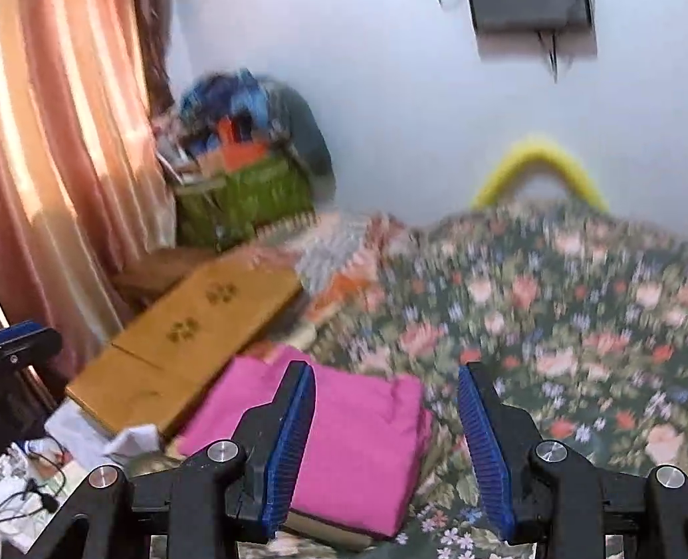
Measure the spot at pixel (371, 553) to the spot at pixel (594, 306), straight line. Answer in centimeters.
approximately 43.3cm

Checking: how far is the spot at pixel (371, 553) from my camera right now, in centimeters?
approximately 29.1cm

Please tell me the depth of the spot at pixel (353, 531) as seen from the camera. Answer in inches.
approximately 12.2in

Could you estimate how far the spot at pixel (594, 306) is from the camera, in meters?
approximately 0.495m

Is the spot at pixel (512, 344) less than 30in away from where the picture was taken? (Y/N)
Y

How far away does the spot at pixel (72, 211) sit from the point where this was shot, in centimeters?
approximately 135.7cm

